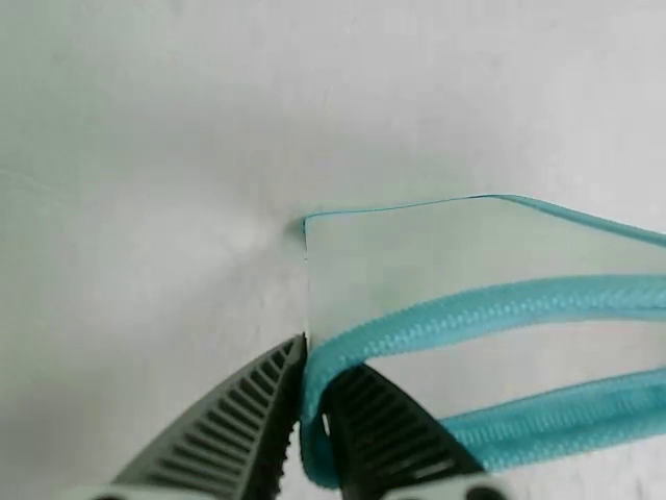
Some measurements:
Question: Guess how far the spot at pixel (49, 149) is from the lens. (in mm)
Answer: 286 millimetres

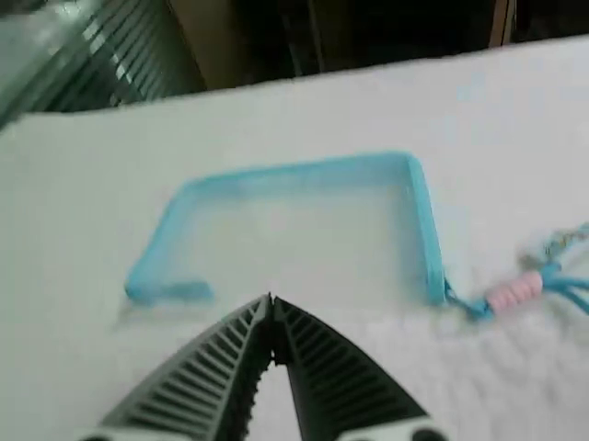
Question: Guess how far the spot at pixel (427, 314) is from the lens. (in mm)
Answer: 240 millimetres

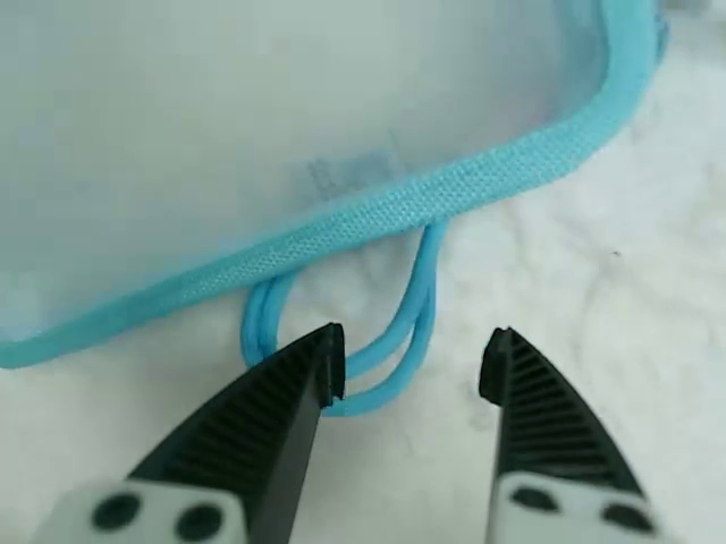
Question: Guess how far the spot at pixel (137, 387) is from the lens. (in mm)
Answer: 196 millimetres

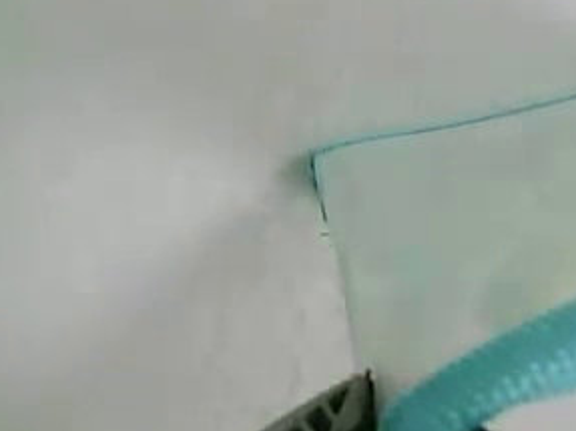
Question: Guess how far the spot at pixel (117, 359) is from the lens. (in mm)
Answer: 294 millimetres

